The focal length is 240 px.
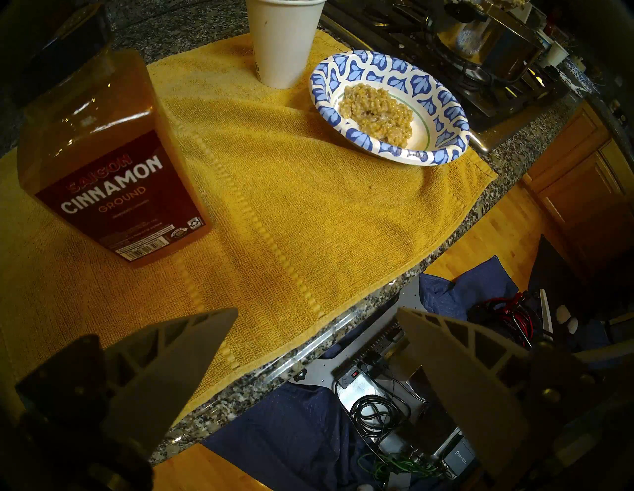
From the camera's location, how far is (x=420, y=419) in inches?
30.77

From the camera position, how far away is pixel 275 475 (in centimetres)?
76.3

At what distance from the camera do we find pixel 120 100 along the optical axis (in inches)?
3.23

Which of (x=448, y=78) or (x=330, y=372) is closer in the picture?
(x=448, y=78)

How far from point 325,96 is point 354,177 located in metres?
0.08

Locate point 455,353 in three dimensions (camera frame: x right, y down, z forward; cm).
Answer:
(4.3, 3.4, 7.0)

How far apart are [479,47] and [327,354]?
967 mm

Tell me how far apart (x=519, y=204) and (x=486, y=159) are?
168.6 cm

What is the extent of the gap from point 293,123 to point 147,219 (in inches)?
6.80

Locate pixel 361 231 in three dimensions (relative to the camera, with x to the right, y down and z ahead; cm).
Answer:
(4.2, -1.3, 22.0)

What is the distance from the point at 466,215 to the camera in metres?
0.25

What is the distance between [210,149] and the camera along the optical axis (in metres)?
0.22

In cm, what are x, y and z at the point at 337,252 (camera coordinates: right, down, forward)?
(1.8, 0.5, 21.0)

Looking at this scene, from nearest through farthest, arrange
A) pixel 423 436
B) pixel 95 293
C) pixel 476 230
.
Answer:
pixel 95 293 < pixel 423 436 < pixel 476 230

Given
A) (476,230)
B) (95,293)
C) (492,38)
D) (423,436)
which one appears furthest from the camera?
(476,230)

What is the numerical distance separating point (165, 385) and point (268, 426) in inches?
39.31

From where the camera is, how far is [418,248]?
22.0 centimetres

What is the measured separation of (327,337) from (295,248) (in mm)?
78

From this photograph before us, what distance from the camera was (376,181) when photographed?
0.798 ft

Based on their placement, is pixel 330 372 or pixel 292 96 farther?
pixel 330 372

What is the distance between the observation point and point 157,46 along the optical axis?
0.29 metres

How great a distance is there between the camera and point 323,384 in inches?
34.07

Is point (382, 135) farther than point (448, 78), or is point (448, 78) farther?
point (448, 78)
